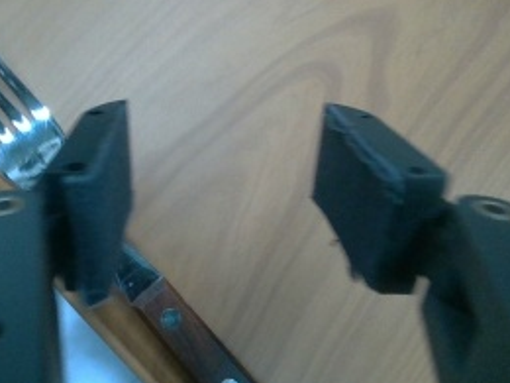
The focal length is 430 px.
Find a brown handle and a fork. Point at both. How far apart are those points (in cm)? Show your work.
Brown handle: at (220, 376), depth: about 12.5 cm
Fork: at (18, 148), depth: about 13.4 cm
Offset in the image plane: about 9.3 cm
Depth offset = 13.4 - 12.5 = 0.9 cm
Distance = sqrt(offset in the image plane^2 + depth offset^2) = sqrt(9.3^2 + 0.9^2) = 9.3 cm
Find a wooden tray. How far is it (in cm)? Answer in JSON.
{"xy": [446, 34], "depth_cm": 16.7}
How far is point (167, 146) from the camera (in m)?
0.142
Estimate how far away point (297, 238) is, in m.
0.144
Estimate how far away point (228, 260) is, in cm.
13.9
